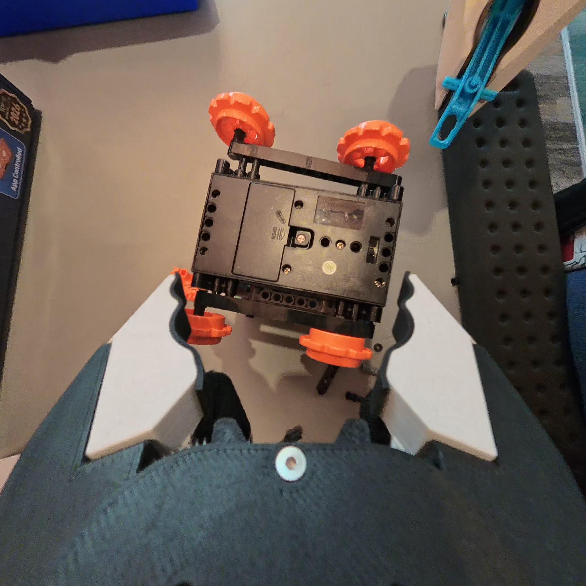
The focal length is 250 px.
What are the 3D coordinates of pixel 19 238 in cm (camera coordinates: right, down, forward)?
(-25.3, -5.0, 22.7)

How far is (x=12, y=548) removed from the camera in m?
0.042

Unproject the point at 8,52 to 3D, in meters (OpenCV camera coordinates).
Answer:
(-0.283, -0.239, 0.244)

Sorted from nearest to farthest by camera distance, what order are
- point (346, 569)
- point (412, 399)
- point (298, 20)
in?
1. point (346, 569)
2. point (412, 399)
3. point (298, 20)

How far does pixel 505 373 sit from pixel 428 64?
330 millimetres

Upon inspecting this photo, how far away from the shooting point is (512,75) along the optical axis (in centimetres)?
12.9

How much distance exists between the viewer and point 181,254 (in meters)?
0.235

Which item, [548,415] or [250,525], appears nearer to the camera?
[250,525]

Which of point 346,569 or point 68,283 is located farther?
point 68,283

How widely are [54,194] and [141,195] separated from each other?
8.0 cm

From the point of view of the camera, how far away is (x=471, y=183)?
239mm

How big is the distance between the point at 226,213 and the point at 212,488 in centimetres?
11.9

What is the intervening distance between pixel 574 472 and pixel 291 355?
0.266 metres

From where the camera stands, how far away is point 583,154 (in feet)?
4.646

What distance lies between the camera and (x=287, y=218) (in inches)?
5.13

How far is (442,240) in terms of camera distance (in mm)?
251

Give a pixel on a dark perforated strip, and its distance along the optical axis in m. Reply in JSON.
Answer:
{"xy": [507, 253], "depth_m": 0.233}

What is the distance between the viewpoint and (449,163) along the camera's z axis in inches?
9.91
